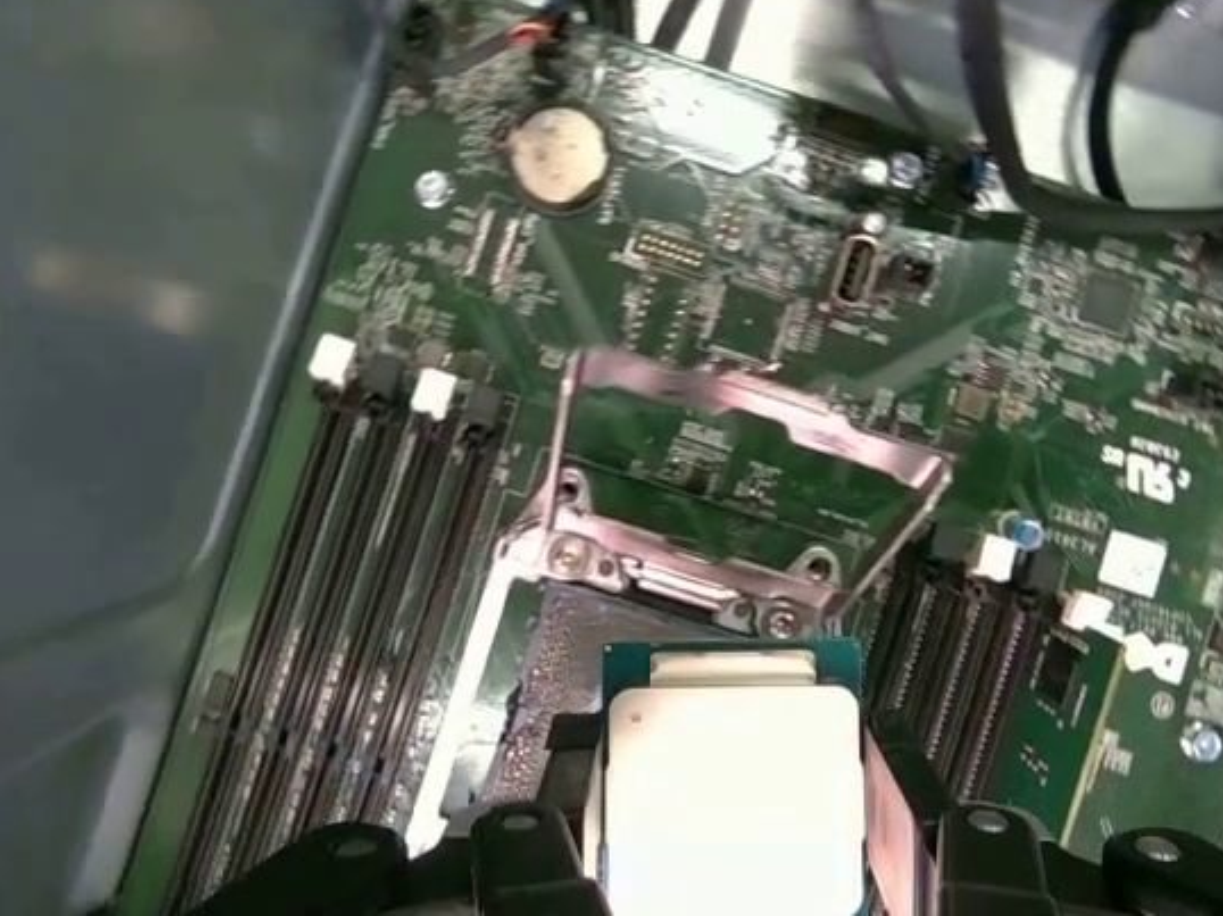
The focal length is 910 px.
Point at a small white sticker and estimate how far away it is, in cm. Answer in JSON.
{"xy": [1133, 562], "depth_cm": 19.6}
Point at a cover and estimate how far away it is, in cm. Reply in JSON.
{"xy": [721, 389], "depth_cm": 19.3}
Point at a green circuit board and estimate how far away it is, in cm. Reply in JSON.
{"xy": [710, 282], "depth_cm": 19.3}
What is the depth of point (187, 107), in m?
0.128
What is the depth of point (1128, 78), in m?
0.211
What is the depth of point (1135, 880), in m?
0.099
